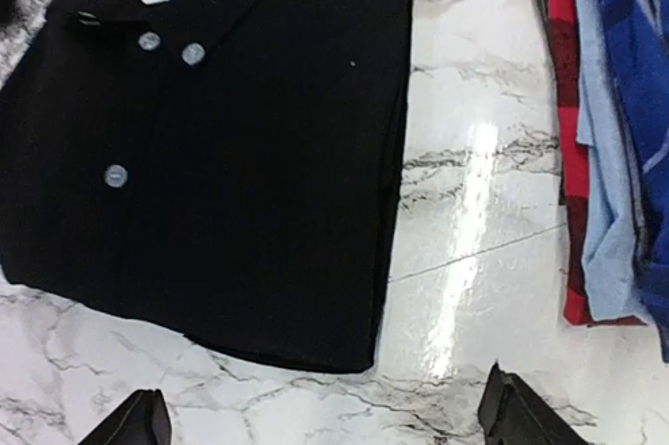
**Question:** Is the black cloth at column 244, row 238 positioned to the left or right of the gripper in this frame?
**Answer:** Left

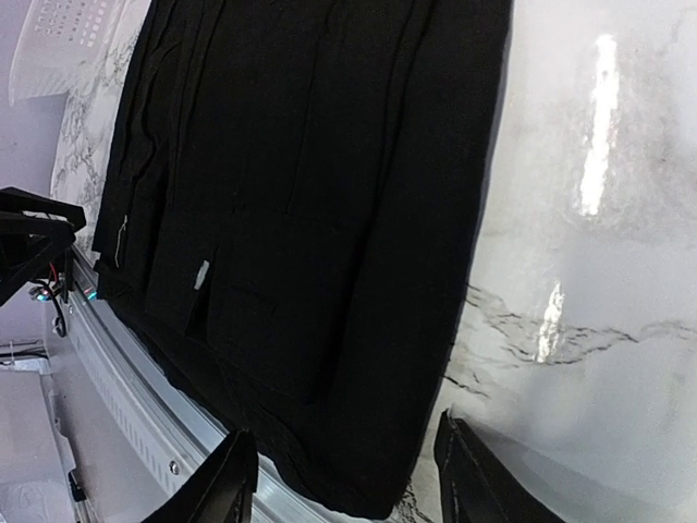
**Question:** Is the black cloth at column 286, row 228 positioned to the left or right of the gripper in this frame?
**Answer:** Left

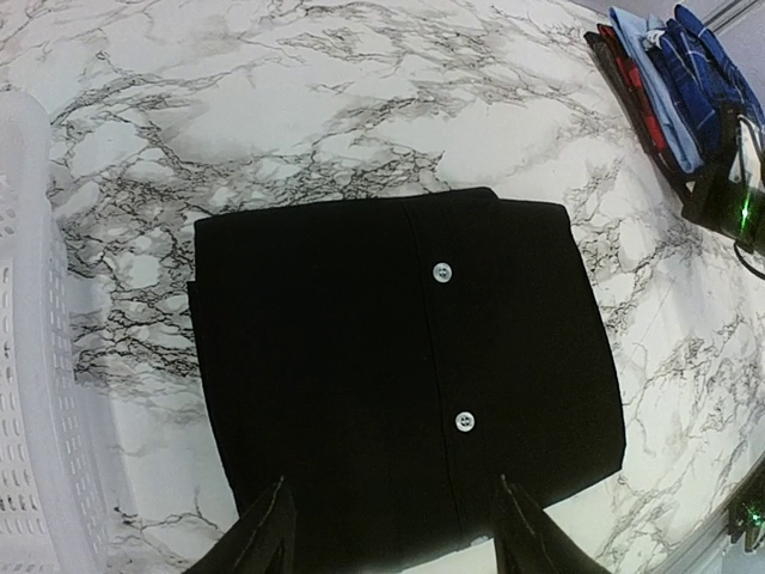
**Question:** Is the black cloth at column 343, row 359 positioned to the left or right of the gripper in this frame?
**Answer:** Left

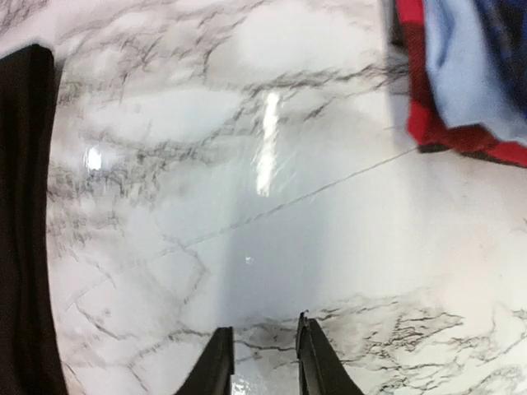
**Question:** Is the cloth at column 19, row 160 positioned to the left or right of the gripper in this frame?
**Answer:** Left

